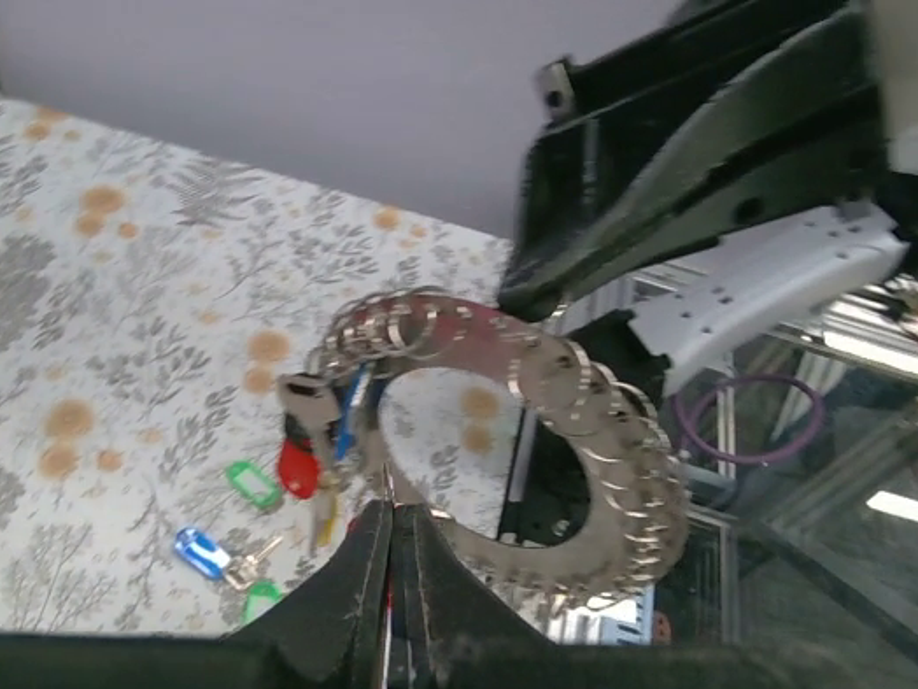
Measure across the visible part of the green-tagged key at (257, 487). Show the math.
Physical size: about 5.2 cm
Opposite edges: (229, 465), (277, 504)
Apparent size = sqrt((277 - 229)^2 + (504 - 465)^2) = 62 px
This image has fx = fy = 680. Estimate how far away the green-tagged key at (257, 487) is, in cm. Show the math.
Distance = focal length * physical size / apparent size = 680 * 5.2 / 62 = 57.0 cm
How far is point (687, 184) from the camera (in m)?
0.20
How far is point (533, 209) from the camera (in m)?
0.22
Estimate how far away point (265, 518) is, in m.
0.54
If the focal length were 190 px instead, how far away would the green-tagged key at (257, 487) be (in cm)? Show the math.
Distance = focal length * physical size / apparent size = 190 * 5.2 / 62 = 15.9 cm
